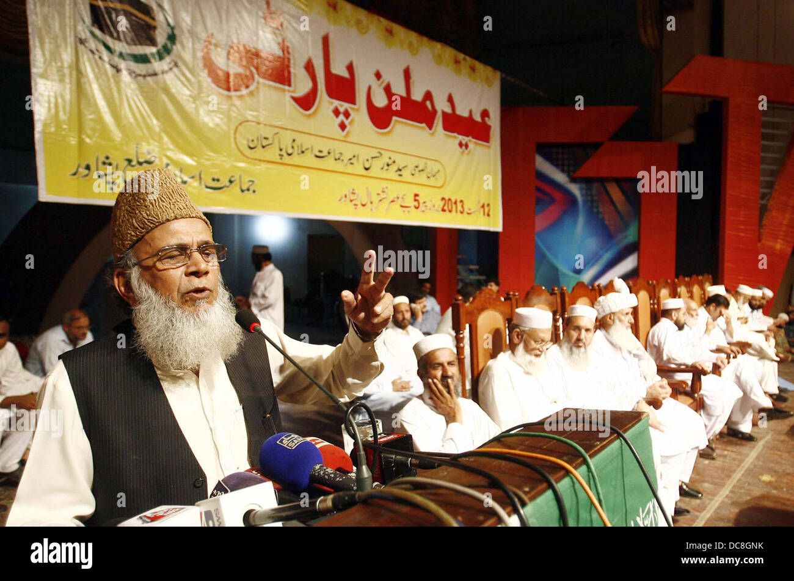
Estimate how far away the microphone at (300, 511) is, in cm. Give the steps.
Opposite edges: (242, 522), (358, 499)
Actual size parallel to the image plane ≈ 17.7 cm
Size in pixels = √((358 - 242)² + (522 - 499)²) = 118 px
Focal length ≈ 530 px
Depth = focal length · actual size / size in pixels = 530 · 17.7 / 118 = 79.5 cm
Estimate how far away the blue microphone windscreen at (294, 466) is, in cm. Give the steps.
Opposite edges: (258, 454), (310, 484)
Actual size parallel to the image plane ≈ 11.3 cm
Size in pixels = √((310 - 258)² + (484 - 454)²) = 60 px
Depth = focal length · actual size / size in pixels = 530 · 11.3 / 60 = 99.8 cm
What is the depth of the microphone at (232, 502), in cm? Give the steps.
Opposite edges: (201, 525), (272, 482)
Actual size parallel to the image plane ≈ 12.4 cm
Size in pixels = √((272 - 201)² + (525 - 482)²) = 83 px
Depth = focal length · actual size / size in pixels = 530 · 12.4 / 83 = 79.2 cm
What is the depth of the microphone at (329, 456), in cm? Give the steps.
Opposite edges: (307, 436), (353, 472)
Actual size parallel to the image plane ≈ 11.4 cm
Size in pixels = √((353 - 307)² + (472 - 436)²) = 58 px
Depth = focal length · actual size / size in pixels = 530 · 11.4 / 58 = 104.2 cm
